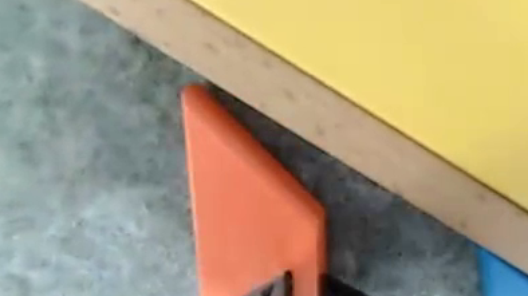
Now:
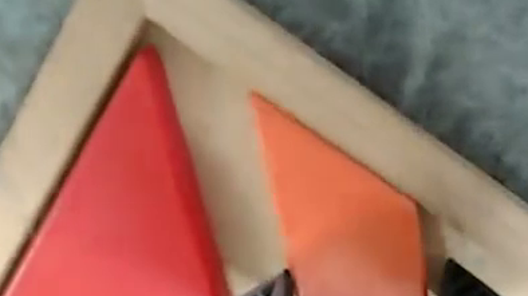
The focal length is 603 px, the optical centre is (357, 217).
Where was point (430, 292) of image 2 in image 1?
out of view
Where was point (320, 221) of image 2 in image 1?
out of view
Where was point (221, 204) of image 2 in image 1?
out of view
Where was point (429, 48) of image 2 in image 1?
out of view
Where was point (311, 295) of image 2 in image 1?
out of view
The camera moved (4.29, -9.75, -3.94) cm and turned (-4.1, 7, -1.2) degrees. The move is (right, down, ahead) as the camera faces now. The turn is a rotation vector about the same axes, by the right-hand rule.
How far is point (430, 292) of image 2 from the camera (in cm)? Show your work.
In image 1: out of view, so can't triangulate
Estimated depth ≈ 12.8 cm
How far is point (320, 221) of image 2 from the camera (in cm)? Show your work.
In image 1: out of view, so can't triangulate
Estimated depth ≈ 11.4 cm
